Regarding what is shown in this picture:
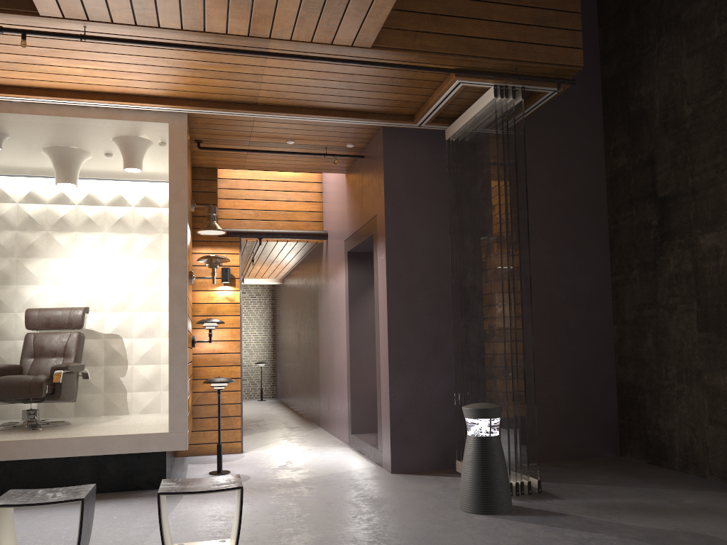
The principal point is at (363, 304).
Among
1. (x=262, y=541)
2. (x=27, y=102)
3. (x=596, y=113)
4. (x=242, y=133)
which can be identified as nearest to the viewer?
(x=262, y=541)

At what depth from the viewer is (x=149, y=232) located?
6.56 m

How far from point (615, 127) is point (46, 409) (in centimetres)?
617

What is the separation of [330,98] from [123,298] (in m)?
3.07

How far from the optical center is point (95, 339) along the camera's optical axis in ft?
20.9

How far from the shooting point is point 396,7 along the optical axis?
4224 mm

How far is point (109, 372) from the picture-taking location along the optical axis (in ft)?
20.8

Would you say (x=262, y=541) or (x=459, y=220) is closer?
(x=262, y=541)

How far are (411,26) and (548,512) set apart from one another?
3337 mm

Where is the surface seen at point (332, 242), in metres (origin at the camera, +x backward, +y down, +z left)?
(-7.88, -0.77, 0.39)

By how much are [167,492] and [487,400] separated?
2521mm

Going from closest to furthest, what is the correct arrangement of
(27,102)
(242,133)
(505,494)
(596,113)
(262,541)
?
(262,541) → (505,494) → (27,102) → (242,133) → (596,113)

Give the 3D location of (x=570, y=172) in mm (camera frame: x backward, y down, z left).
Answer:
(-6068, -1266, -1997)

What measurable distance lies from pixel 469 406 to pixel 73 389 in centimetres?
353

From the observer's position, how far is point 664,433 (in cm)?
539

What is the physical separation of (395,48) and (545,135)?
236 cm

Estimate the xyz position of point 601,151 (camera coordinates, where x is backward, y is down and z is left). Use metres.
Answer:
(-6.17, -1.50, -2.34)

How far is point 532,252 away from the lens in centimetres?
590

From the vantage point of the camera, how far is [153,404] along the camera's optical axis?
6428mm

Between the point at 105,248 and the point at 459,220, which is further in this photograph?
the point at 105,248

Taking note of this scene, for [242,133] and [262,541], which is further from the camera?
[242,133]

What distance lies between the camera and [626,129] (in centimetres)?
585

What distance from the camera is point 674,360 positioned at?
5.27 metres
